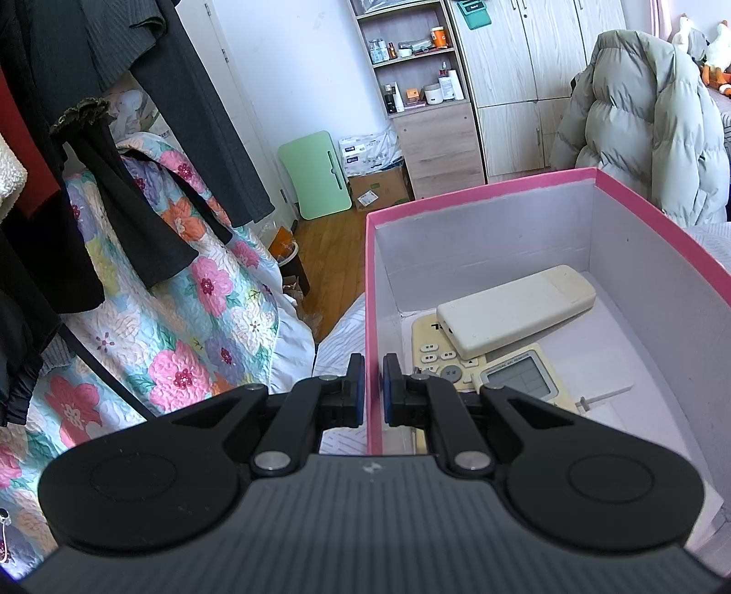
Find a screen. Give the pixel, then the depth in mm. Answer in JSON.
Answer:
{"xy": [507, 373], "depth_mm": 203}

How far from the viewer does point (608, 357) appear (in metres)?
0.206

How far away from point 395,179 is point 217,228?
135.5 cm

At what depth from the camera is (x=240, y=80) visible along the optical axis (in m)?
1.823

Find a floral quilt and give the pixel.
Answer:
(173, 320)

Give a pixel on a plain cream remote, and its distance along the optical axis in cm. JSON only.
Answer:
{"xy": [516, 311], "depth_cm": 24.9}

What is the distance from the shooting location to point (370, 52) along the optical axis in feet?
5.079

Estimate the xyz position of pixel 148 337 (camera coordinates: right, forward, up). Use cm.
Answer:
(-42.1, 56.0, -10.6)

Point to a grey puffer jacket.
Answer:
(648, 128)

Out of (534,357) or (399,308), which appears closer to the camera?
(534,357)

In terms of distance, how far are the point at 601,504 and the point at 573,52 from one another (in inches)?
84.44

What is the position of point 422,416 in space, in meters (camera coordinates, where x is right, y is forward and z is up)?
(0.016, 0.093, -0.039)

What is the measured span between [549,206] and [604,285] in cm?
9.3

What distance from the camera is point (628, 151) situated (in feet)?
2.266

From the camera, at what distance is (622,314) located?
229 millimetres

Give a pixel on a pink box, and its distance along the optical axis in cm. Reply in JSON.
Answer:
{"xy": [479, 194], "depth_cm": 25.1}

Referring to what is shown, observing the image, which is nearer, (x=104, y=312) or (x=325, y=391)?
(x=325, y=391)

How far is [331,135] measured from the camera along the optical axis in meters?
2.062

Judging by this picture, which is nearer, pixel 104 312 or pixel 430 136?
pixel 104 312

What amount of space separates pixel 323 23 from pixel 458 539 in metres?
2.233

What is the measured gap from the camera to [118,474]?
0.046 metres

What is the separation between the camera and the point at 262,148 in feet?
6.730
